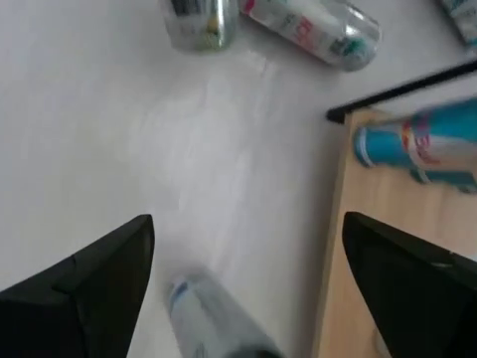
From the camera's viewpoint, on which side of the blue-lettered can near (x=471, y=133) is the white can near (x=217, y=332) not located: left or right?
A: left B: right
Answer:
B
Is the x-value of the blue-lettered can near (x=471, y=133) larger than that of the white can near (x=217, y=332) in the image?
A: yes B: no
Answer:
A
